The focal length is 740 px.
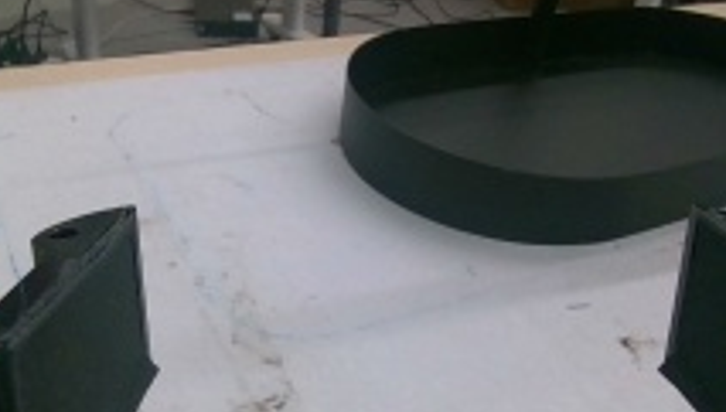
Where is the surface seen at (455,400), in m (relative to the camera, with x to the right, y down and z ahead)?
(0.027, 0.057, 0.215)

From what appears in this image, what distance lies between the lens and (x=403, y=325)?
9.50 inches

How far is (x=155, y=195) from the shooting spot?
0.958 ft

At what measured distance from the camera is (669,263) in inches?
11.49

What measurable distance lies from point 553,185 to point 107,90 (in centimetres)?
22.8

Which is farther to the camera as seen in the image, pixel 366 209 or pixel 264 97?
pixel 264 97

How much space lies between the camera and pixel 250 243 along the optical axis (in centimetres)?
27.0

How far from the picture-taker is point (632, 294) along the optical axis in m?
0.272

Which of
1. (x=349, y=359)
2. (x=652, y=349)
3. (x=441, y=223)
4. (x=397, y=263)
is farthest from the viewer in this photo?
(x=441, y=223)

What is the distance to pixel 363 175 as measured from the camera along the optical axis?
1.044 feet

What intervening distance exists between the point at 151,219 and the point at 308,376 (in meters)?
0.100

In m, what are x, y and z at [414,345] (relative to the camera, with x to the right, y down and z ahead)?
(0.016, 0.044, 0.233)

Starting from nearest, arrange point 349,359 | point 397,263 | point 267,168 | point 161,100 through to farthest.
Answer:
point 349,359
point 397,263
point 267,168
point 161,100

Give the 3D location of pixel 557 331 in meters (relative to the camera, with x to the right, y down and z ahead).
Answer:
(0.065, 0.042, 0.247)

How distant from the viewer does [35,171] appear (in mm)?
297

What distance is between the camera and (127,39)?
2.016m

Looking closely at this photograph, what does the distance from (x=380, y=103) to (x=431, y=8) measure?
2368 millimetres

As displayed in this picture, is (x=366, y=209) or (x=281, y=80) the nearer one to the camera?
(x=366, y=209)

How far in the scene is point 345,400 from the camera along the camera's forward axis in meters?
0.209

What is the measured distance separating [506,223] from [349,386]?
0.103 m

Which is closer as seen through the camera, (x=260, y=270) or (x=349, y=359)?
(x=349, y=359)

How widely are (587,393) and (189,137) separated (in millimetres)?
206

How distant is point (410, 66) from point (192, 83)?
0.376 ft
